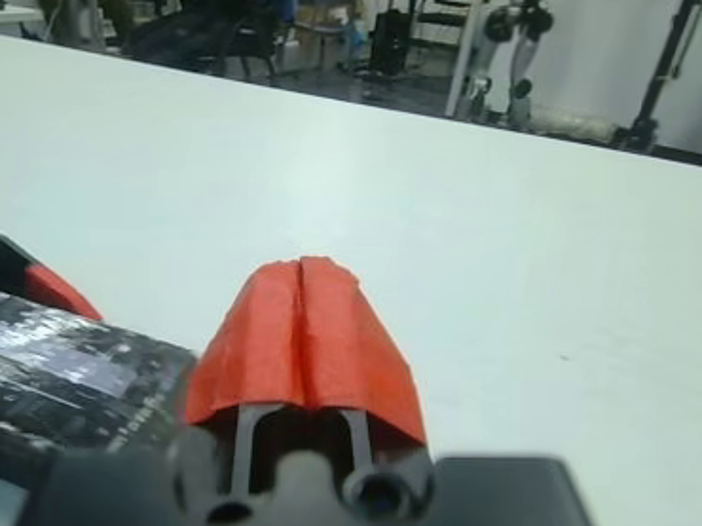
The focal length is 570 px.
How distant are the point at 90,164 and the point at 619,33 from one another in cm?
336.1

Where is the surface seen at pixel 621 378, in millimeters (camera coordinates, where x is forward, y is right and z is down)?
(262, 121, 53)

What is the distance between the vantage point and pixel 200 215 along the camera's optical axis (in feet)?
1.230

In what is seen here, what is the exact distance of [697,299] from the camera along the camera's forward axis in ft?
1.144

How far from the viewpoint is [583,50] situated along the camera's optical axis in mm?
3299

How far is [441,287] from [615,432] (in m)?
0.121

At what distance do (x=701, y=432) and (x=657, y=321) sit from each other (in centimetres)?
9.4

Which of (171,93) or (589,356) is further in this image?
(171,93)

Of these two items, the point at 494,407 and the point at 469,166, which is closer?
the point at 494,407

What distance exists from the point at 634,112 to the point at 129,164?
10.896ft

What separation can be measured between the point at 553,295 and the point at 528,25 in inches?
127.01

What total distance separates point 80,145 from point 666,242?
1.524 ft

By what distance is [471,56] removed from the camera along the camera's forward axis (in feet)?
11.575

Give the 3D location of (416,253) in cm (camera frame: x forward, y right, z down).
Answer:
(35.9, 4.0, -0.5)

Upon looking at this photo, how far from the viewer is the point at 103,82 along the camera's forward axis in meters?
0.714

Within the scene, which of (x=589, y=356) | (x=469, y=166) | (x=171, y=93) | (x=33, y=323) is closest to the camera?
(x=33, y=323)

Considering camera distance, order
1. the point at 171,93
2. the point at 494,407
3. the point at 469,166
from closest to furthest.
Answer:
the point at 494,407, the point at 469,166, the point at 171,93

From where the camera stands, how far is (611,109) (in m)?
3.305

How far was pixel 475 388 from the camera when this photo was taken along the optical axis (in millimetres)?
241

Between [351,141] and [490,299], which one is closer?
[490,299]

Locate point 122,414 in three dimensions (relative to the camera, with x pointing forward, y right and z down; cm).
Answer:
(16.6, -7.1, 4.7)

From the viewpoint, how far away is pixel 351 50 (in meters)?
3.697

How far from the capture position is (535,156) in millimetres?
602
